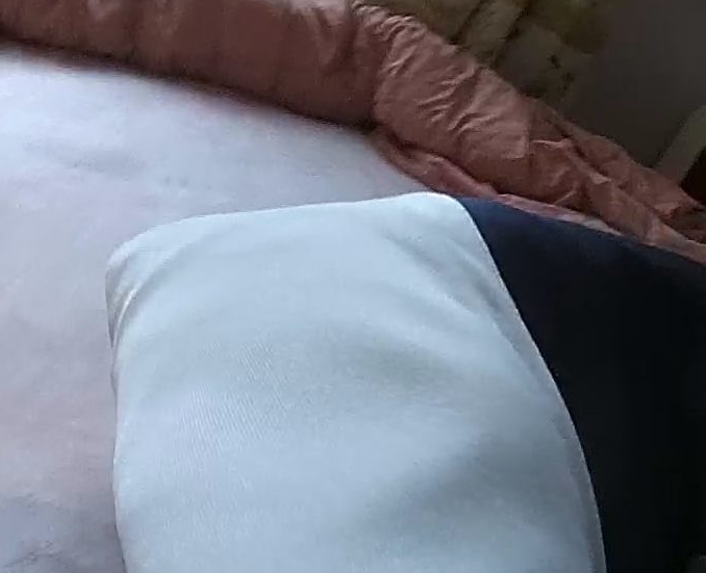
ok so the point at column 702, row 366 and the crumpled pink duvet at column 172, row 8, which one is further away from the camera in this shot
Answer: the crumpled pink duvet at column 172, row 8
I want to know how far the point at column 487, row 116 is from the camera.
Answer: 36.3 inches
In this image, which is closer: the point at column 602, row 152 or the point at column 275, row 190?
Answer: the point at column 275, row 190
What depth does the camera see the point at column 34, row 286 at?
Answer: 12.8 inches
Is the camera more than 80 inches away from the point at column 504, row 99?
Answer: no
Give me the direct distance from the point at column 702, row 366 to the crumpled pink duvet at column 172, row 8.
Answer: 34.6 inches
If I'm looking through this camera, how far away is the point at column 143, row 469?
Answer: 4.3 inches
